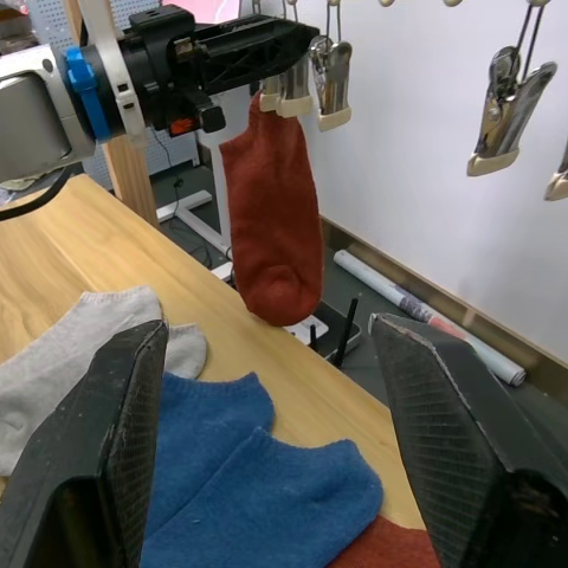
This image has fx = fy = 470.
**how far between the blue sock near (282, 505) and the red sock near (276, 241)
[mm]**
192

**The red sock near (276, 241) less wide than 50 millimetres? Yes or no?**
No.

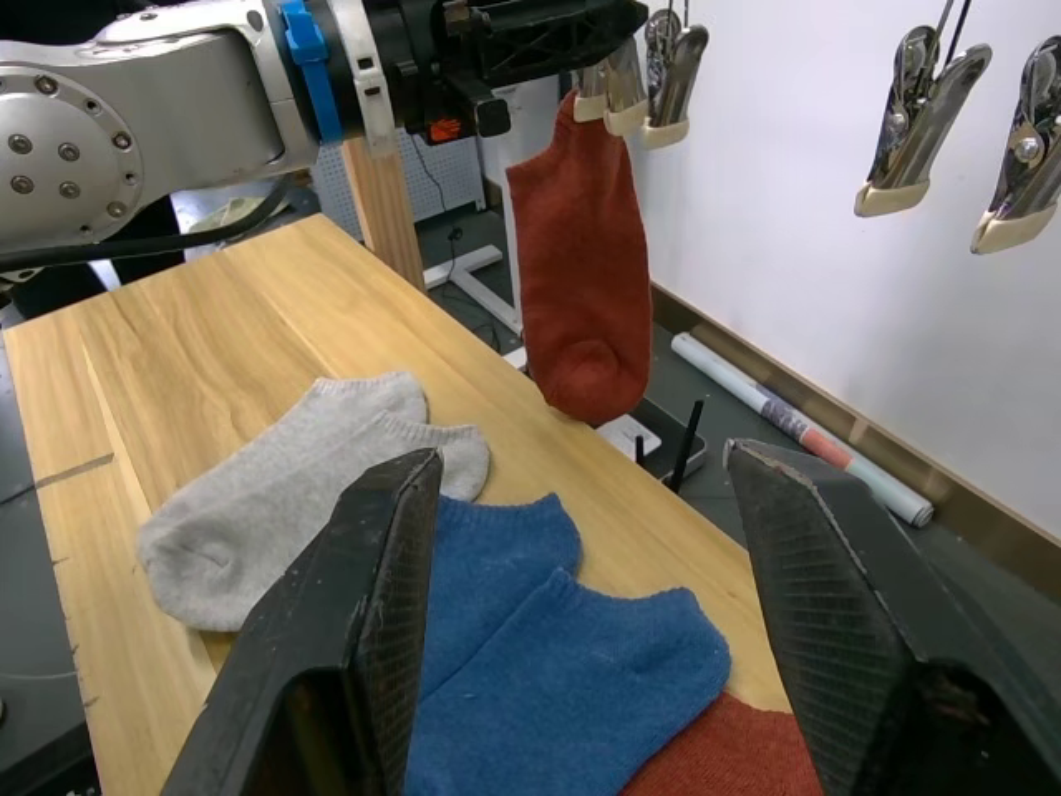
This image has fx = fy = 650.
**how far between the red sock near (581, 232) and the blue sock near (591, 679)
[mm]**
217

